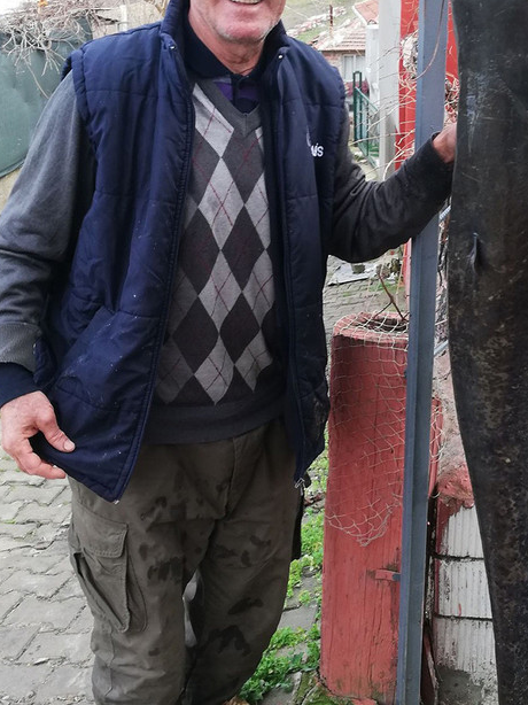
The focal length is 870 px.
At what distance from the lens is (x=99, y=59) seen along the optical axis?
6.88 ft

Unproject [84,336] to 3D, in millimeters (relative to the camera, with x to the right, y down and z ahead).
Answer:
(-442, -39, 2175)

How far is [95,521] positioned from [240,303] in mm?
696

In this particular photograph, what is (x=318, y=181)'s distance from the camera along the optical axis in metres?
2.32

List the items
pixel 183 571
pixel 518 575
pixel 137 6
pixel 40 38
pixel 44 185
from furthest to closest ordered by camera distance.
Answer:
1. pixel 137 6
2. pixel 40 38
3. pixel 183 571
4. pixel 44 185
5. pixel 518 575

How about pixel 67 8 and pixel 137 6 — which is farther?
pixel 137 6

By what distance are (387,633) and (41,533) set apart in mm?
2481

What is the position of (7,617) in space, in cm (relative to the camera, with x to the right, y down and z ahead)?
(-111, 115, 389)

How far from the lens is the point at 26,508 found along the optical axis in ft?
16.3

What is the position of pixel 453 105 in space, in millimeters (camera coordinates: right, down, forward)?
(739, -962, 3343)

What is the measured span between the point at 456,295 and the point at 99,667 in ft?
5.25

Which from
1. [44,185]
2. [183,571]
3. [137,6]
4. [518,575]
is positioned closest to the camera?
[518,575]

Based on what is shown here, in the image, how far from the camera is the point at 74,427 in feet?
7.17

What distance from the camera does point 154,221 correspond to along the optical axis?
6.75 ft

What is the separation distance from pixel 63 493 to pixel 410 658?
3.02 metres

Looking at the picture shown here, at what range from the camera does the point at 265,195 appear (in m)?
2.20

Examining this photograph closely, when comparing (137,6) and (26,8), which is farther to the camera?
(137,6)

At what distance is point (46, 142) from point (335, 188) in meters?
0.77

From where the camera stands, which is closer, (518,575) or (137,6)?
(518,575)

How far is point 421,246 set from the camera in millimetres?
2263

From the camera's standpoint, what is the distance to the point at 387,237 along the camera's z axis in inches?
88.2

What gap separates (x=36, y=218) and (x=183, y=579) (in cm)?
112

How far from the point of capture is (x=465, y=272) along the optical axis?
1.54 metres
